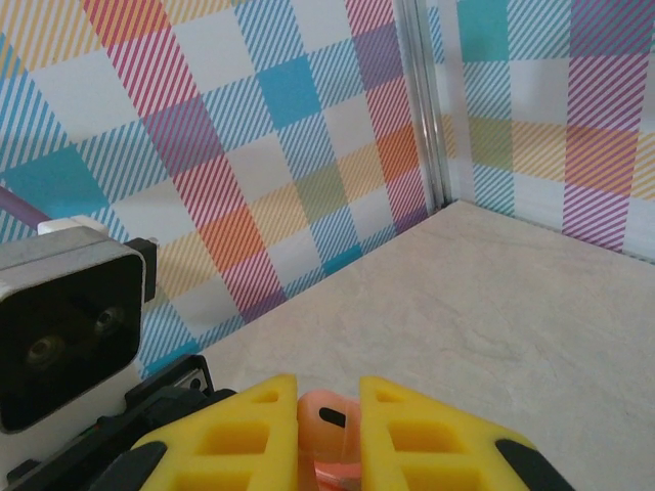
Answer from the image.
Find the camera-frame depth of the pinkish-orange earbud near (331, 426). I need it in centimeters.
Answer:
8.0cm
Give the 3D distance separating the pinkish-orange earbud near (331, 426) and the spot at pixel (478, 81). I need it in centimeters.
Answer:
67.6cm
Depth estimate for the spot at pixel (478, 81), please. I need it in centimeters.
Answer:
63.4cm
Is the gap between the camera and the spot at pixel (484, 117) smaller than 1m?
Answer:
Yes
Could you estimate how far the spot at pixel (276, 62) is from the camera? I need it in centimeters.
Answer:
59.0cm
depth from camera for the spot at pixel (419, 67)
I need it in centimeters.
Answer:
69.3cm
